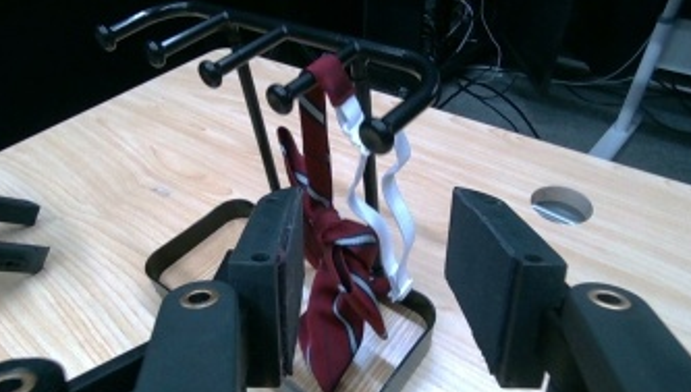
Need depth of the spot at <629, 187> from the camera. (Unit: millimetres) It's roughly 400 millimetres from the lens.
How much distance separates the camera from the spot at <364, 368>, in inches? About 10.9 inches.
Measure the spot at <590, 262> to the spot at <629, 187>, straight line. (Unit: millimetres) 107 millimetres or so.
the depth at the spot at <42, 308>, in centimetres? The camera is 34.1 centimetres from the spot at <42, 308>.
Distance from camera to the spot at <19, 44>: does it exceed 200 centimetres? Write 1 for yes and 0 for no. 0
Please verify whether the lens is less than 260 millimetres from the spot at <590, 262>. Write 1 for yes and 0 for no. 0
